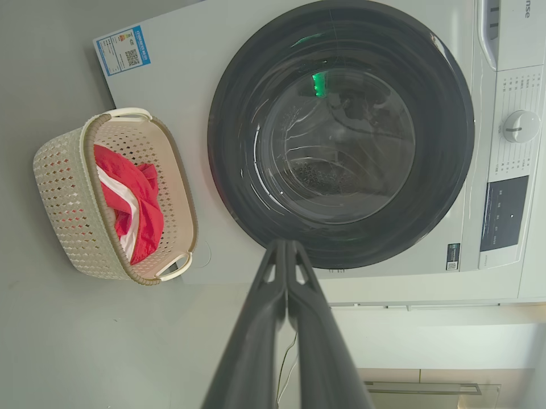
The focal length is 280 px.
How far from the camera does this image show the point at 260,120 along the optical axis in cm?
50.5

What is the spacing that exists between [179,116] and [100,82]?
0.612 ft

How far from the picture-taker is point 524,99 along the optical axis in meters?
0.385

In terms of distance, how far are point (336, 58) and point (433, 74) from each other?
14.7cm

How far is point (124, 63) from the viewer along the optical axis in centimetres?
50.9

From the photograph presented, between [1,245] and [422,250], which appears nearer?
[1,245]

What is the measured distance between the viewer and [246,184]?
1.728 feet

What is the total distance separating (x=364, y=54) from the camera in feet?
1.420

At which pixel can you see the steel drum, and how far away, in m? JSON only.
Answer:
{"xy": [320, 170], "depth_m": 0.540}

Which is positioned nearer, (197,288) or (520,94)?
(520,94)

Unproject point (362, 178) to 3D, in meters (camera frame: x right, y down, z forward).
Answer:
(0.166, -0.049, 0.519)

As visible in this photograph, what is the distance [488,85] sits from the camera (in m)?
0.389

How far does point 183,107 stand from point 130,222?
0.228m

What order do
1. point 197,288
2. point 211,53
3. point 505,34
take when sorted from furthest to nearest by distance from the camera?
point 197,288 → point 211,53 → point 505,34

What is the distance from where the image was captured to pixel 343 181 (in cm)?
53.3

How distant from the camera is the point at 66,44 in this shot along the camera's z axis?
48.3 centimetres

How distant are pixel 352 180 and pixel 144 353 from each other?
555 millimetres

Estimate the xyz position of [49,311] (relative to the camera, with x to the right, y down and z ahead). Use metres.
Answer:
(-0.331, 0.159, 0.417)
